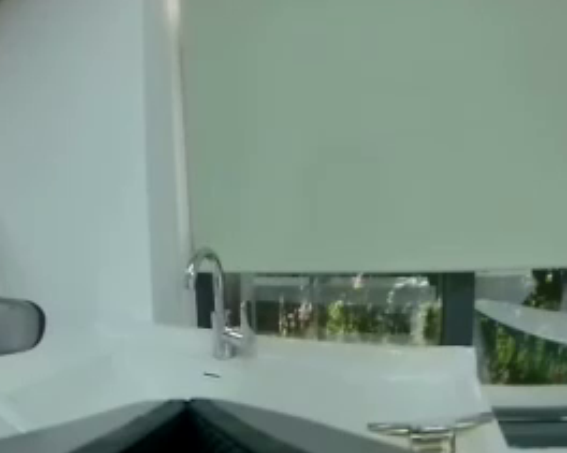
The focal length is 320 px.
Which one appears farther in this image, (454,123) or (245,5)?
(245,5)

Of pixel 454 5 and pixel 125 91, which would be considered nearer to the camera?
pixel 454 5

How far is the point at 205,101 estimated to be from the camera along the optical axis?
948 mm

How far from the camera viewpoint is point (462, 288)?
30.82 inches

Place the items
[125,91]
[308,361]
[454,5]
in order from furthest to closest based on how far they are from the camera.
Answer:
[125,91] → [454,5] → [308,361]

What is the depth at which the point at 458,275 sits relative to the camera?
0.789 meters

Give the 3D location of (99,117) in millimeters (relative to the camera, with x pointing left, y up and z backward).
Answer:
(570, 365, -895)

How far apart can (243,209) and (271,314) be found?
47.1 centimetres

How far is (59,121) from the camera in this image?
37.99 inches

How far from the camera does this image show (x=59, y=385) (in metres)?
0.524

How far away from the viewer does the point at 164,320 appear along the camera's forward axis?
0.866 m

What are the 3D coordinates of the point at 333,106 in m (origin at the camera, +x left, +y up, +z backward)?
(-0.137, 0.306, -0.831)

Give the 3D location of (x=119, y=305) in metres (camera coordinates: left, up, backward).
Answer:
(0.482, -0.242, -0.861)

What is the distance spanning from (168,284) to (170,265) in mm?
59

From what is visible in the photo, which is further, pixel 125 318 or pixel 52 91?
pixel 52 91

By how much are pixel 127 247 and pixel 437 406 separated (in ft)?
2.697

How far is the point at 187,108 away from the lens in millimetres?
968

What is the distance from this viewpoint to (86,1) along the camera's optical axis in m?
0.932

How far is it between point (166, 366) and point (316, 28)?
3.125ft

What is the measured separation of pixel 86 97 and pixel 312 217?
83.7 centimetres

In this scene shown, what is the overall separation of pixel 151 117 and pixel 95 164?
24.6cm

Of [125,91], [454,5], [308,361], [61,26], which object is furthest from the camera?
[61,26]

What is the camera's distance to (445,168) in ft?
2.469
